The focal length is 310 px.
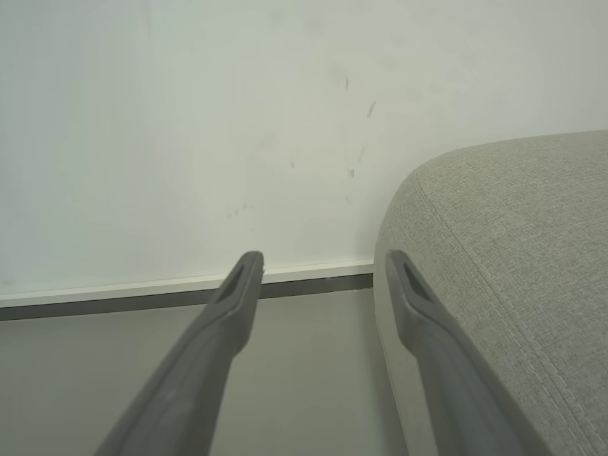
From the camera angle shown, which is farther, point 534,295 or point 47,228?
point 47,228

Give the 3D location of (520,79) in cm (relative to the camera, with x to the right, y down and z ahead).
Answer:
(28.8, -20.0, 38.7)

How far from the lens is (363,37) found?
1.243ft

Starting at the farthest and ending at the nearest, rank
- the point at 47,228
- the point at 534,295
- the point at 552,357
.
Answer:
1. the point at 47,228
2. the point at 534,295
3. the point at 552,357

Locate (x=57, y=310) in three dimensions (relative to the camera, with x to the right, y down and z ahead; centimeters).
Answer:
(-49.3, 16.6, 63.3)

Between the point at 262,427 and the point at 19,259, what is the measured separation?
1.740 ft

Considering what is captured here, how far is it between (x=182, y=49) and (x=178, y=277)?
1.222ft

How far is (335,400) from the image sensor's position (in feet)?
1.400

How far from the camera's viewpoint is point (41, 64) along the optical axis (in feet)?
1.355

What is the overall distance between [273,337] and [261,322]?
0.043 m

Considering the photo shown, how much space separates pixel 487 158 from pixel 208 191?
1.271ft

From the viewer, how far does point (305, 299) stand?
1.951 ft

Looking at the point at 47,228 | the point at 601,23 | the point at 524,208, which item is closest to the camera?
the point at 524,208

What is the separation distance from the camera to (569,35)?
1.168 feet

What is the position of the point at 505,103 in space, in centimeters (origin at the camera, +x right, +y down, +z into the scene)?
(27.7, -17.3, 40.4)

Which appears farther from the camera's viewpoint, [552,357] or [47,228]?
[47,228]

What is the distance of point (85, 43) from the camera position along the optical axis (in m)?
0.400

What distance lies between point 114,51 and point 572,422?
541mm

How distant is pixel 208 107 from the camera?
0.432 metres

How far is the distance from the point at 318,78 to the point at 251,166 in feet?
0.507

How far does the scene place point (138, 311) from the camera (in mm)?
622

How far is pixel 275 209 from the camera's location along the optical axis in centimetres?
50.5

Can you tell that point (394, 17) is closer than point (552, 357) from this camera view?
No
